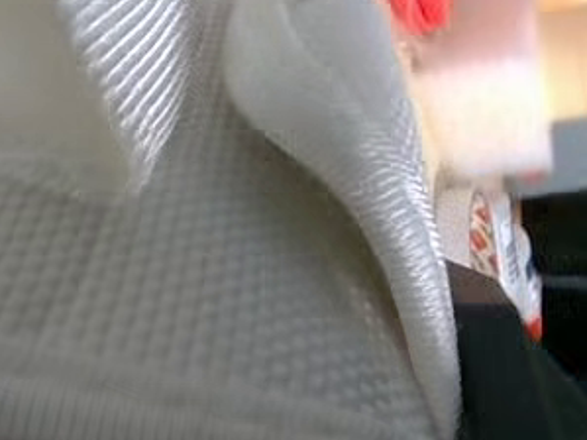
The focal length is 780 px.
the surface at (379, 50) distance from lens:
7.4 centimetres
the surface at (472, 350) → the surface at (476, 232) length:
40.2 centimetres
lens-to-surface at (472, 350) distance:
6.3 centimetres
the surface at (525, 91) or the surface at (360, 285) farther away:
the surface at (525, 91)
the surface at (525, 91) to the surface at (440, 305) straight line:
33.8 centimetres
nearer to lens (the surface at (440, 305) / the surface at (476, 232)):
the surface at (440, 305)
